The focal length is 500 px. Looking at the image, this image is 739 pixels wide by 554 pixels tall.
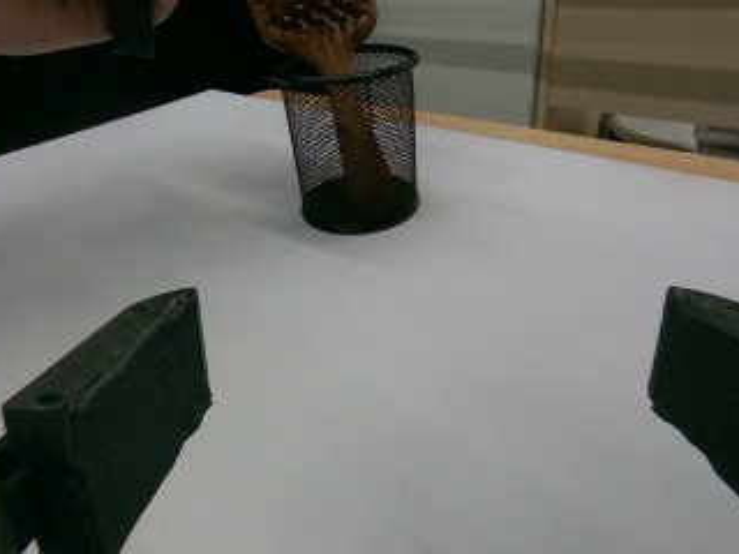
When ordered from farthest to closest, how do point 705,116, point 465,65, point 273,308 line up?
point 465,65
point 705,116
point 273,308

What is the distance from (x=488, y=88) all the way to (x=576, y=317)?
1427mm

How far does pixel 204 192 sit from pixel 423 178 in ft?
0.57

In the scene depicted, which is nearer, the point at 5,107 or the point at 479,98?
the point at 5,107

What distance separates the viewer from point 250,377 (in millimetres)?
229

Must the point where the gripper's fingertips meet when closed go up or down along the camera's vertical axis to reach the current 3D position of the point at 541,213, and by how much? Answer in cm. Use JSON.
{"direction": "up", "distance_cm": 4.8}

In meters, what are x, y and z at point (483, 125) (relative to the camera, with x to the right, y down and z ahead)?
(0.122, -0.162, 0.532)

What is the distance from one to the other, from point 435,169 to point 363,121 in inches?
5.06

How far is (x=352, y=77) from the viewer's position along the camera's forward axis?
26.9 centimetres

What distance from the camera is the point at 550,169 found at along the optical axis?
381mm

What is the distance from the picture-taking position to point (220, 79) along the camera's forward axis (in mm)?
1227

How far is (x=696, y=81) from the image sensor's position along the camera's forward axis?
3.900ft

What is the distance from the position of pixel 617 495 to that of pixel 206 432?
0.15 m

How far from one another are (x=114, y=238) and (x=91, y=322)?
9.7cm

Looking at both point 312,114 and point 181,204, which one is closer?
point 312,114

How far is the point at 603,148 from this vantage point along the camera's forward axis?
455 mm

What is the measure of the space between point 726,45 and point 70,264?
1.38m

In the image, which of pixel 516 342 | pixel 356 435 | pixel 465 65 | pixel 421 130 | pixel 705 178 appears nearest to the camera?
pixel 356 435

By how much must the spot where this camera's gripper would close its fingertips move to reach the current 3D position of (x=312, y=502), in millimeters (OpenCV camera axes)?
(-32, 72, 63)

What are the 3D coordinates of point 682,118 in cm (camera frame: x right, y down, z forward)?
(80.0, -40.5, 125.0)

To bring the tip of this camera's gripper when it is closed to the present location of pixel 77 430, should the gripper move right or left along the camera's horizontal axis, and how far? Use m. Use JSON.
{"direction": "left", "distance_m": 0.047}

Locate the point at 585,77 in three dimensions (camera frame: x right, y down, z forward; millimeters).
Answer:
(591, -547, 1349)

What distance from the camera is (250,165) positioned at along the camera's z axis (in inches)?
17.52

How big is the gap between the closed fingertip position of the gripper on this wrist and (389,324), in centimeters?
13.9

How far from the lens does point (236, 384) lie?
226 millimetres

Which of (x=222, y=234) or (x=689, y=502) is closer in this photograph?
(x=689, y=502)

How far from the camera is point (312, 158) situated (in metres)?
0.30
